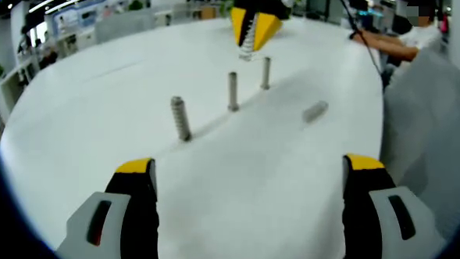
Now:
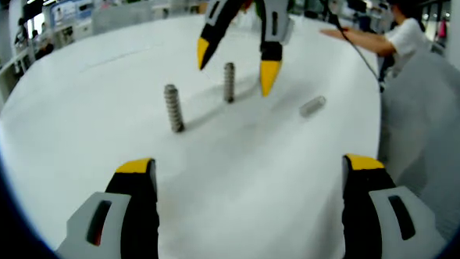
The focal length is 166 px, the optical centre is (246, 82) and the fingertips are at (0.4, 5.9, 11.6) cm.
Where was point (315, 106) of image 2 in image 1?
[317, 112]
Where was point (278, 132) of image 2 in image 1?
[281, 138]
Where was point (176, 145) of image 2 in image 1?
[182, 154]
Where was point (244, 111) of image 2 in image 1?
[248, 118]
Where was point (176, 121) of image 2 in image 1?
[182, 131]
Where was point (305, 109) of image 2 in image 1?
[308, 115]
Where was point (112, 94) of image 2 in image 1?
[118, 104]
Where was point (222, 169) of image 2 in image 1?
[227, 175]
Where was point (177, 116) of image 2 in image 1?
[184, 126]
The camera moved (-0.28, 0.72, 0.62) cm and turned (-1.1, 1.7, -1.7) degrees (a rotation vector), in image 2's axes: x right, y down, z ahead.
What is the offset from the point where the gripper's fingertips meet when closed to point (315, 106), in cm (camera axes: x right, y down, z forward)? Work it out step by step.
Same point in image 1: (317, 112)
Lens distortion: small
Without the rotation = (317, 112) rotated by (1.1, -1.7, 1.7) degrees = (310, 110)
Parallax in x = 310 - 315 = -5 px, too small to triangulate
Depth by eye: about 22.6 cm
Right of the camera: about 10.0 cm
Down from the camera: about 3.6 cm
Offset = (right, down, depth) - fingertips = (10.0, 3.6, 22.6) - (0.4, 5.9, 11.6) = (9.6, -2.3, 11.0) cm
Between the fingers? no
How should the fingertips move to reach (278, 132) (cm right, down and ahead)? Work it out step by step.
Same point in image 1: (281, 138)
Lens distortion: small
Without the rotation = (281, 138) rotated by (1.1, -1.7, 1.7) degrees = (274, 135)
Parallax in x = 274 - 278 = -4 px, too small to triangulate
Depth by eye: about 18.9 cm
Right of the camera: about 3.8 cm
Down from the camera: about 6.0 cm
Offset = (right, down, depth) - fingertips = (3.8, 6.0, 18.9) - (0.4, 5.9, 11.6) = (3.4, 0.1, 7.3) cm
Between the fingers? no
